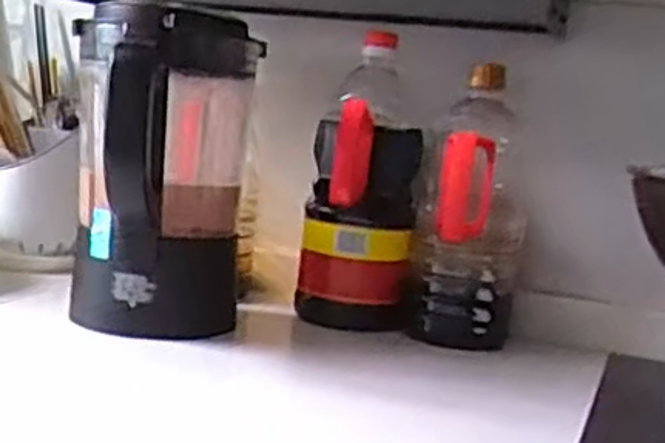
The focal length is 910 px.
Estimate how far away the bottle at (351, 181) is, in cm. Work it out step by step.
Opposite edges: (383, 30), (345, 330)
Real size ≈ 28.9 cm
Size in the image = √((383 − 345)² + (330 − 30)²) = 302 px
Distance from the camera = focal length × real size / size in the image = 910 × 28.9 / 302 = 87.1 cm
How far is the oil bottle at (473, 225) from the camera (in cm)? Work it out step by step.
Opposite edges: (487, 62), (459, 350)
Real size ≈ 26.7 cm
Size in the image = √((487 − 459)² + (350 − 62)²) = 289 px
Distance from the camera = focal length × real size / size in the image = 910 × 26.7 / 289 = 84.1 cm
